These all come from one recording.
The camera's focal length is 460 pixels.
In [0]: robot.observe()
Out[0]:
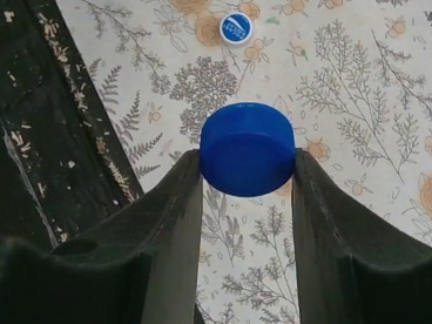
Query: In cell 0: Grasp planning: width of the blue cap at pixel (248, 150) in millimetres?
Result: Approximately 28 mm
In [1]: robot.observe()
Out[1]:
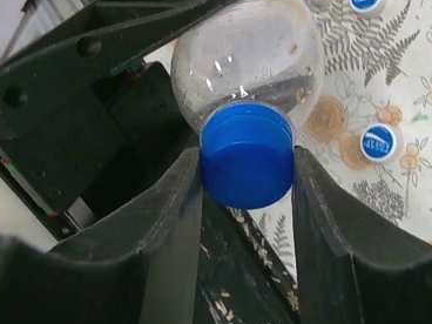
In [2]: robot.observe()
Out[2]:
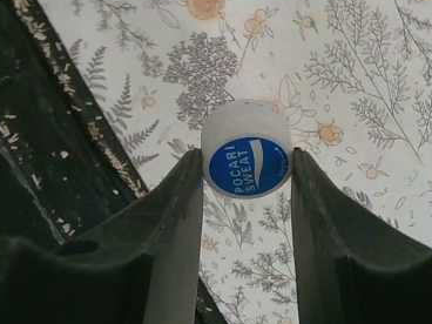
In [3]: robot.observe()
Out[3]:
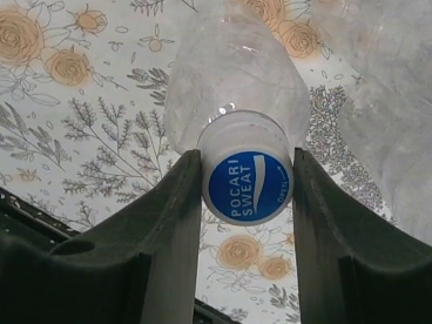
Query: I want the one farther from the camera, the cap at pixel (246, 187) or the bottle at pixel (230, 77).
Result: The bottle
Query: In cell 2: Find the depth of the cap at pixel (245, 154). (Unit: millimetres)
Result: Approximately 137 mm
